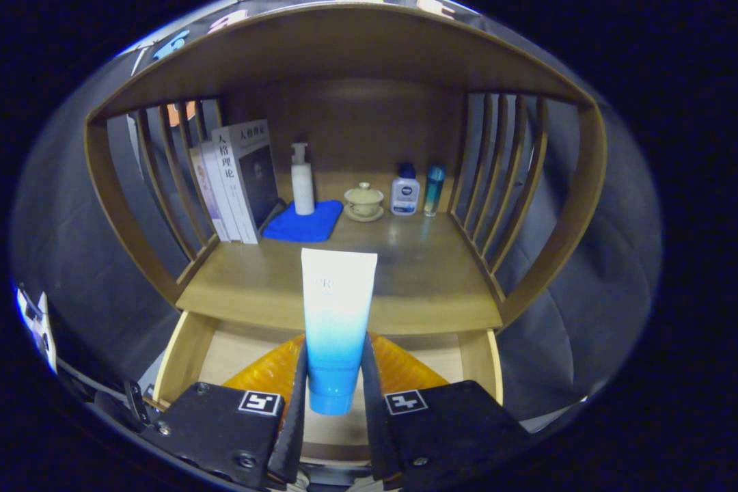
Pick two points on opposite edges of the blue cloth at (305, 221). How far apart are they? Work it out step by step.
True size ≈ 13.9 cm
Edges: (268, 224), (336, 220)
Apparent size = √((336 − 268)² + (224 − 220)²) = 68 px
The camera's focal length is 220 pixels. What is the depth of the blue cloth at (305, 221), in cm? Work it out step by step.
Distance = focal length × true size / apparent size = 220 × 13.9 / 68 = 45.0 cm
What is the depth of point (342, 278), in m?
0.114
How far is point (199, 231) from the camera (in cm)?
36.4
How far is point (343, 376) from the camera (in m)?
0.116
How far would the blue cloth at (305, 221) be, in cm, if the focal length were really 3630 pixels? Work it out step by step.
Distance = focal length × true size / apparent size = 3630 × 13.9 / 68 = 742.0 cm
